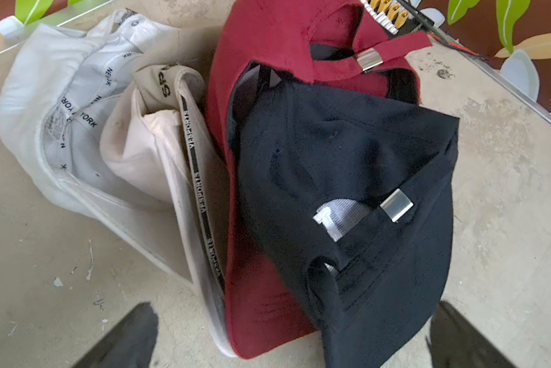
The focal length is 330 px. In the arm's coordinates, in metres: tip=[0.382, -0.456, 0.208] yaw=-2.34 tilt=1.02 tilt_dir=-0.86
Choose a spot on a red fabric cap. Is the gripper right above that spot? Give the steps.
Red fabric cap: pixel (275, 19)
Going straight down, the gripper lands at: (267, 338)
Error right in the picture ~ -0.008 m (measured in the arm's xy plane; from this camera angle, the point appears right of the landing spot)
Error up in the picture ~ 0.156 m
Picture right, in the arm's axes = (cos(yaw), sin(yaw)) = (cos(-2.34), sin(-2.34)) = (-0.696, -0.718)
Picture up, in the arm's axes = (-sin(yaw), cos(yaw)) = (0.718, -0.696)
Move = error right * picture right + error up * picture up = -0.008 * (-0.696, -0.718) + 0.156 * (0.718, -0.696) = (0.118, -0.103) m
New position = tip + move = (0.382, -0.456) + (0.118, -0.103) = (0.500, -0.559) m
Length of the move = sqrt(0.118**2 + (-0.103)**2) = 0.157 m
Lined up (within 0.02 m)? 0.157 >= 0.02, so no
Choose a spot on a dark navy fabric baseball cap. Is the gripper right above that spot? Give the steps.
Dark navy fabric baseball cap: pixel (338, 155)
Going straight down, the gripper lands at: (267, 338)
Error right in the picture ~ 0.054 m
Error up in the picture ~ 0.123 m
Picture right, in the arm's axes = (cos(yaw), sin(yaw)) = (cos(-2.34), sin(-2.34)) = (-0.696, -0.718)
Picture up, in the arm's axes = (-sin(yaw), cos(yaw)) = (0.718, -0.696)
Move = error right * picture right + error up * picture up = 0.054 * (-0.696, -0.718) + 0.123 * (0.718, -0.696) = (0.051, -0.124) m
New position = tip + move = (0.382, -0.456) + (0.051, -0.124) = (0.433, -0.580) m
Length of the move = sqrt(0.051**2 + (-0.124)**2) = 0.134 m
Lined up (within 0.02 m)? 0.134 >= 0.02, so no
